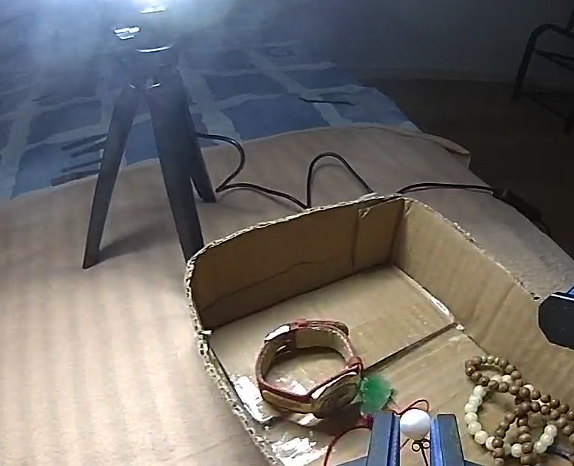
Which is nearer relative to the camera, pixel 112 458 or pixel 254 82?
pixel 112 458

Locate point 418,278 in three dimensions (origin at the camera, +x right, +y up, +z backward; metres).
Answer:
(0.095, -0.032, -0.327)

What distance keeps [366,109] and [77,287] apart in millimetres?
465

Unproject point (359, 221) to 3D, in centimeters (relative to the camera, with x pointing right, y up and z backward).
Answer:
(4.9, 0.8, -31.6)

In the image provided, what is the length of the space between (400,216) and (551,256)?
0.563 ft

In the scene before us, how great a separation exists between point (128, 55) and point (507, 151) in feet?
4.309

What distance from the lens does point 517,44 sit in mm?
1803

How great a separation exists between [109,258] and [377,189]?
0.254 metres

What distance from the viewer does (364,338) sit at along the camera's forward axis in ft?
0.942

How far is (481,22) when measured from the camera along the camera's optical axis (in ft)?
5.578

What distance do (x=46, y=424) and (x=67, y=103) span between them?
1.951 feet

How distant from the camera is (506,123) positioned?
59.36 inches

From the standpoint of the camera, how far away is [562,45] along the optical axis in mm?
1589

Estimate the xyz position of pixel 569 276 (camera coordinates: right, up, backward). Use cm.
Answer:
(25.0, -3.3, -35.6)

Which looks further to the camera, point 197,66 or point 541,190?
point 541,190

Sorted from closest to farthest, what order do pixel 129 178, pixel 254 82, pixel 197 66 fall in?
pixel 129 178 → pixel 254 82 → pixel 197 66

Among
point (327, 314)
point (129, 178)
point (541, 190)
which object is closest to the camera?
point (327, 314)

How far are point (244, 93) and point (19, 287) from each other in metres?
0.453

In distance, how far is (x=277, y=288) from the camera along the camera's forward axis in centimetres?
31.0

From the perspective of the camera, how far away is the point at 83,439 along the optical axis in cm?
23.5

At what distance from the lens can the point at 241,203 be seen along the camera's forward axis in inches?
16.70

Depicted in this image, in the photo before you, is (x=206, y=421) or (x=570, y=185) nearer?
(x=206, y=421)

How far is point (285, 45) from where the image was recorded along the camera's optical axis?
96.5cm
